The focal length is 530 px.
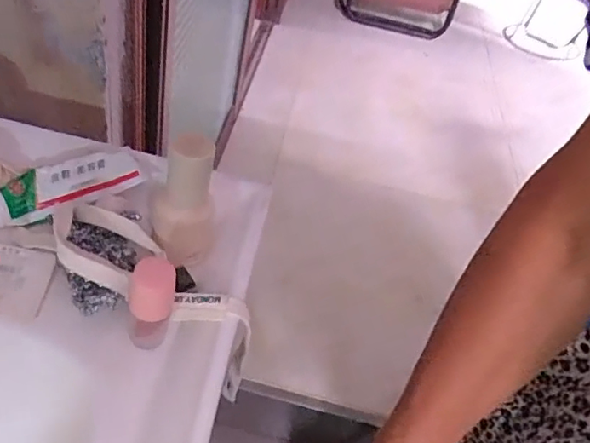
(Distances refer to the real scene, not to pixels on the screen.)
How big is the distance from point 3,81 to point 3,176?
0.141 meters

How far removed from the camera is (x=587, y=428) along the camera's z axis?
1.628 ft

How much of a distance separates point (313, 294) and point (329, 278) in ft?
0.258

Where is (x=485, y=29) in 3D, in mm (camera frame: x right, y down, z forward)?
(726, -746, 2274)

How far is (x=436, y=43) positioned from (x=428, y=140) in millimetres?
508

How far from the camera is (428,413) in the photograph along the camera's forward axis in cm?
37.2

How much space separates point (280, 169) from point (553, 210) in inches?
50.68

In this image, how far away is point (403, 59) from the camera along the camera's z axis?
82.53 inches

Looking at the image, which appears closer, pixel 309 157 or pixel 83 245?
pixel 83 245

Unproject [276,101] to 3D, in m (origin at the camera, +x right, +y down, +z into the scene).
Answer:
(-0.070, -0.391, 1.787)

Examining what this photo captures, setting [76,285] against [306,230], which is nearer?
[76,285]

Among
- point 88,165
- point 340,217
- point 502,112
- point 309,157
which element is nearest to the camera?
point 88,165

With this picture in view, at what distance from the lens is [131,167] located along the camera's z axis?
15.09 inches

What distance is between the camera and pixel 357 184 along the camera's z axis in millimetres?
1678

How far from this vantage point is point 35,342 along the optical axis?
30.5 cm

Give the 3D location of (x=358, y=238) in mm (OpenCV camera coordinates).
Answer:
(165, 50, 1493)

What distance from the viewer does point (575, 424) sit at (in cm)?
50.7

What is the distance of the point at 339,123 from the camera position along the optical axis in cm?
184.8

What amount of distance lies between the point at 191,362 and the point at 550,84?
206.1cm

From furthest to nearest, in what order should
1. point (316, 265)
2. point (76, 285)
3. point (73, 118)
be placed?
point (316, 265)
point (73, 118)
point (76, 285)

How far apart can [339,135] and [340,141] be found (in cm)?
2.9

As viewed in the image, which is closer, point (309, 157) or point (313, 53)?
point (309, 157)

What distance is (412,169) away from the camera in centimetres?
178.0
